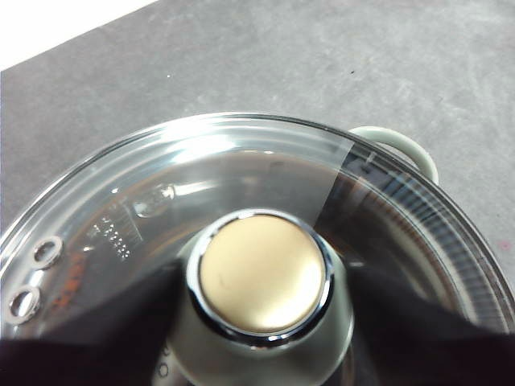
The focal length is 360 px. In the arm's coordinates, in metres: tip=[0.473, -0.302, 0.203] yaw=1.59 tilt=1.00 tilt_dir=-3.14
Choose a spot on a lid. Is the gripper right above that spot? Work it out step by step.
Lid: at (115, 220)
Going straight down, the gripper lands at: (263, 267)
Gap right in the picture ≈ -0.079 m
Gap up in the picture ≈ 0.049 m
Picture right, in the arm's axes = (cos(yaw), sin(yaw)) = (cos(1.59), sin(1.59)) = (-0.019, 1.000)
Picture up, in the arm's axes = (-sin(yaw), cos(yaw)) = (-1.000, -0.019)
Move = gap right × picture right + gap up × picture up = -0.079 × (-0.019, 1.000) + 0.049 × (-1.000, -0.019) = (-0.047, -0.080) m
Goal = tip + move = (0.473, -0.302) + (-0.047, -0.080) = (0.426, -0.382) m
Length of the move = √((-0.047)² + (-0.080)²) = 0.093 m
Lined up (within 0.02 m)? 0.093 ≥ 0.02, so no
